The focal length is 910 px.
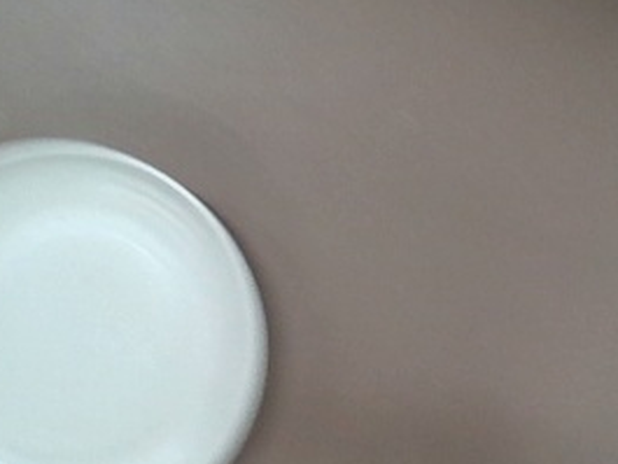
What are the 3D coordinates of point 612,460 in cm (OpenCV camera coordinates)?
(16.5, 12.4, 47.5)

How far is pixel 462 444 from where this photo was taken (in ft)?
1.568

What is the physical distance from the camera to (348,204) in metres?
0.476

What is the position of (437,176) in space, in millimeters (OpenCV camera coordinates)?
(68, -29, 474)

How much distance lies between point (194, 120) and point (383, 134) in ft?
0.323

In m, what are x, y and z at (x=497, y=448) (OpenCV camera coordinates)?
(0.102, 0.117, 0.477)

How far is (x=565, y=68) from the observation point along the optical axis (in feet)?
1.542

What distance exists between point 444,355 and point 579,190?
0.114m

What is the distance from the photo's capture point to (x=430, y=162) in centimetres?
47.4

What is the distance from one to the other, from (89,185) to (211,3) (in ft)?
0.369

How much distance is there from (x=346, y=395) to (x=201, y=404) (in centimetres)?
7.6

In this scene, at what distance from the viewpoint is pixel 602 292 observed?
0.472 meters

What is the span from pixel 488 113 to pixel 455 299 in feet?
0.328

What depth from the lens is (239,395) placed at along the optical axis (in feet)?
1.545

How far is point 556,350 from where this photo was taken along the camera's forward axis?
0.474 meters

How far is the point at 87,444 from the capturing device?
0.480m

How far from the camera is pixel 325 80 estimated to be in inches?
18.70

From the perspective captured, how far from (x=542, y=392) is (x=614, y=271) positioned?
0.249 ft
